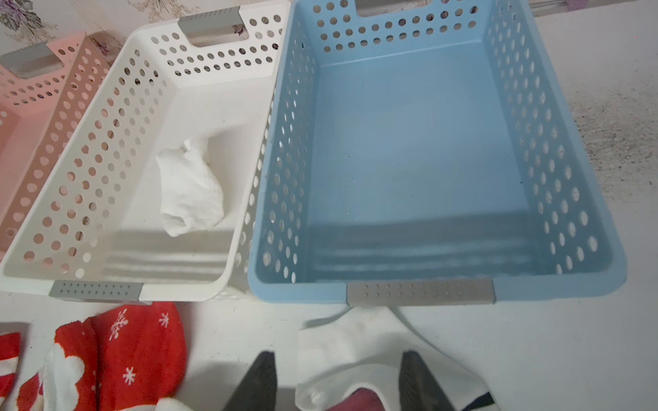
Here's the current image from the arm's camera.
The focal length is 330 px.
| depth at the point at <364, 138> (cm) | 33.5 |
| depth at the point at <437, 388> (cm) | 8.0 |
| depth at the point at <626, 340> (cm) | 22.0 |
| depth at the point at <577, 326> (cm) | 23.0 |
